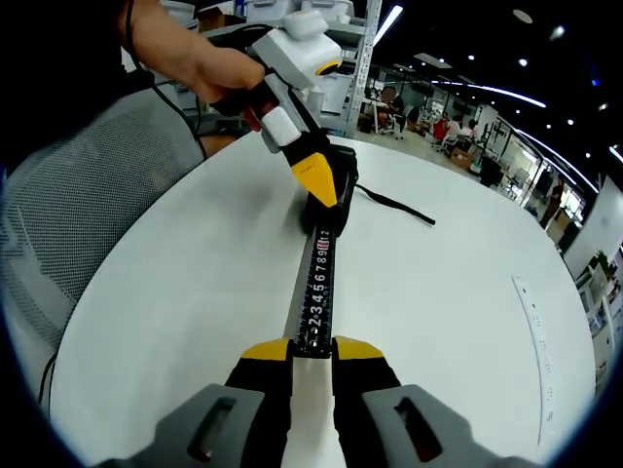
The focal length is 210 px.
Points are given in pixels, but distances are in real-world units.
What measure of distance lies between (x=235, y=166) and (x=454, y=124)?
214.17 inches

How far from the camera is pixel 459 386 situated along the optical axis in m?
0.110

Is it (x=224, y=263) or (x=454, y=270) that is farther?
(x=454, y=270)

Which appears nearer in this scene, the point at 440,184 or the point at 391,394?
the point at 391,394

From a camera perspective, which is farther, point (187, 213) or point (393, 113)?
point (393, 113)

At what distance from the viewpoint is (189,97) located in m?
1.008

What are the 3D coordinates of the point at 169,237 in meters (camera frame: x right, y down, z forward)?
(-0.163, -0.003, 0.189)

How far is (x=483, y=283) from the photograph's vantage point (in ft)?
0.659

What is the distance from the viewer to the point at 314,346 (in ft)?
0.364

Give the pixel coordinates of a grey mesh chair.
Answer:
[68, 224]

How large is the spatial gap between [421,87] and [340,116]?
17.698ft

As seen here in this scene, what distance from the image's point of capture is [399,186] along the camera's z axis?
349mm

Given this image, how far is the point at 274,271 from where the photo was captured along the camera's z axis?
181 mm

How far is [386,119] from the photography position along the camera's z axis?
11.974ft

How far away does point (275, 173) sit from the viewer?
1.047ft

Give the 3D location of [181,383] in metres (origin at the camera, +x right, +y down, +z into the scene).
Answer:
(-0.094, 0.101, 0.095)

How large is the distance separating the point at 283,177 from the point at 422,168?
1.249 feet

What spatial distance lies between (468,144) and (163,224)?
18.504 feet
